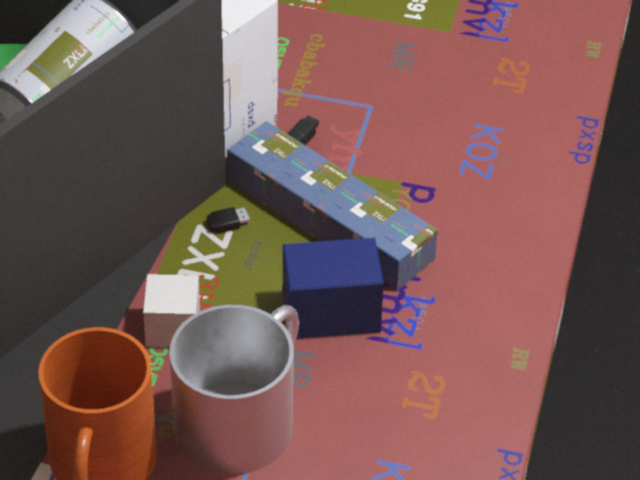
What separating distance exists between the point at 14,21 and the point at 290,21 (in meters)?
0.26

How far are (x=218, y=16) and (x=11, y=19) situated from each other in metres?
0.28

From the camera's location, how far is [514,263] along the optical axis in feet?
5.70

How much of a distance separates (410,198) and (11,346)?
0.36 metres

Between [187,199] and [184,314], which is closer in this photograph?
[184,314]

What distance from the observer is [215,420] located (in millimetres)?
1537

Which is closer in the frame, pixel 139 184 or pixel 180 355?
pixel 180 355

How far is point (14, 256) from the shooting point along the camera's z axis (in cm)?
159.9

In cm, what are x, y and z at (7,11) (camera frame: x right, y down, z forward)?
(-27.6, -20.2, 186.0)

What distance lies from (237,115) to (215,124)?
44 mm

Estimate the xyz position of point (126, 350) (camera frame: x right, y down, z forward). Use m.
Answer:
(-0.143, 0.081, 1.551)

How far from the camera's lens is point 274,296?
5.599ft

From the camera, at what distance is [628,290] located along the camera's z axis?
8.491ft

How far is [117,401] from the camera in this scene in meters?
1.60

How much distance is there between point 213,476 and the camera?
157.9 centimetres

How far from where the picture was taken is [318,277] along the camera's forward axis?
1.64m

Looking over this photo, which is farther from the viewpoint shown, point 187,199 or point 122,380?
point 187,199
